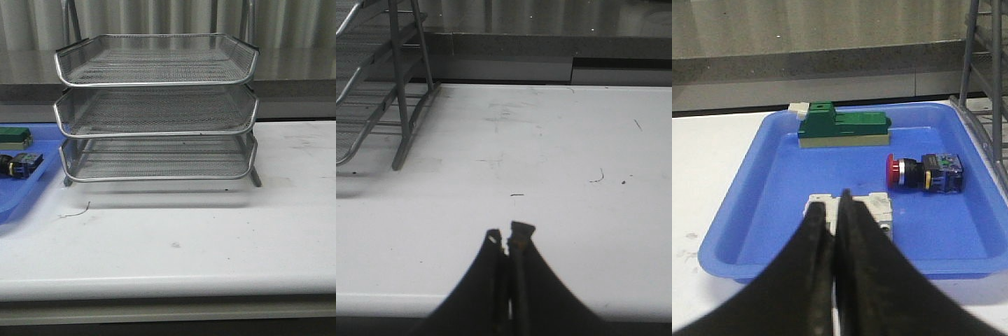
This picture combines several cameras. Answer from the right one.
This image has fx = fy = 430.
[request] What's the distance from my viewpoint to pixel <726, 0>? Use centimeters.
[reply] It's roughly 117.1 cm from the lens.
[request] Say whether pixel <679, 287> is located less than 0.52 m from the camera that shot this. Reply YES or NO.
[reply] YES.
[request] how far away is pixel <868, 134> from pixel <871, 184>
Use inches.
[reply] It's about 3.7 in.
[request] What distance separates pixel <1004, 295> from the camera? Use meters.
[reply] The camera is 0.336 m from pixel <1004, 295>.
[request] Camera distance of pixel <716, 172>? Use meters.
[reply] Its depth is about 0.529 m.
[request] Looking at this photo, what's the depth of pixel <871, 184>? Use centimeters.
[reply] I'd estimate 47.9 cm.
